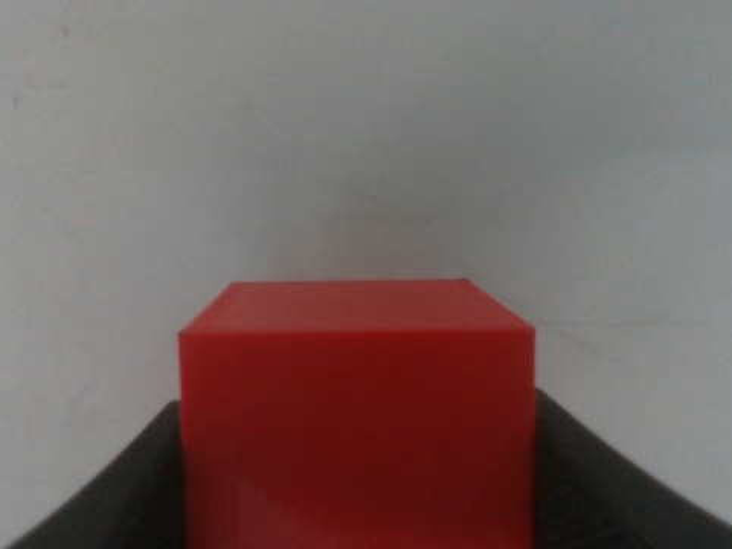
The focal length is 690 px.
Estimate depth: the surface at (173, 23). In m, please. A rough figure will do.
0.17

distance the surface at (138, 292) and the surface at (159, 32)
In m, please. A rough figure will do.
0.06

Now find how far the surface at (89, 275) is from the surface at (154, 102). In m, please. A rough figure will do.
0.04

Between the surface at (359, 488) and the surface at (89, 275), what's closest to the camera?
surface at (359, 488)

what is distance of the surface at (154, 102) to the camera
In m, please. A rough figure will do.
0.17

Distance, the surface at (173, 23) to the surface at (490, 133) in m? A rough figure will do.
0.08

